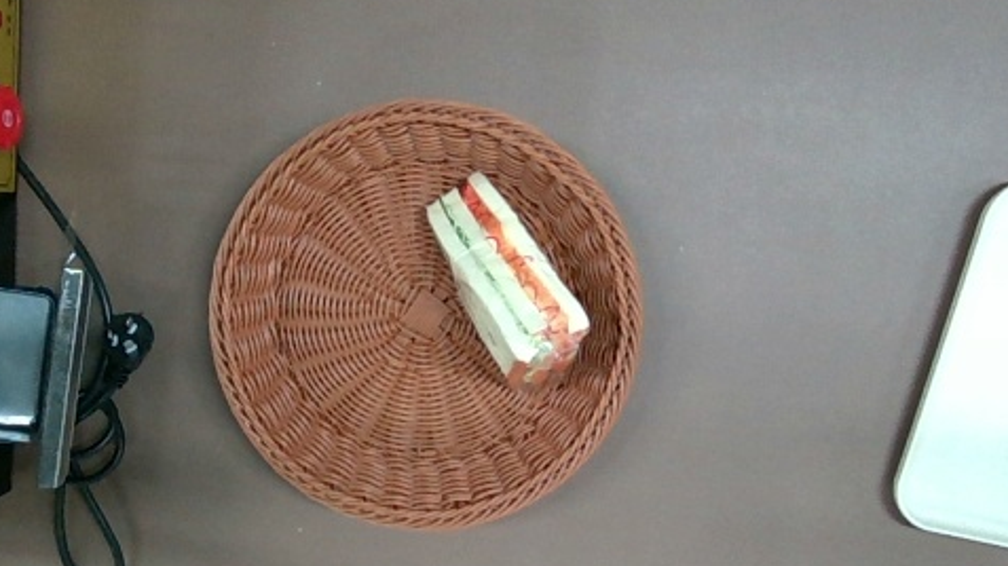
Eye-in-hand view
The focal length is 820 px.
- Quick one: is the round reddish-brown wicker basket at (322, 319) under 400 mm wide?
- Yes.
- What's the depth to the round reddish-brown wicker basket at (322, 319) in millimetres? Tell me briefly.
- Estimated at 594 mm.
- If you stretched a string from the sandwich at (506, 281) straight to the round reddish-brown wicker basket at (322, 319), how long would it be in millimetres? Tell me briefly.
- Straight line: 156 mm.
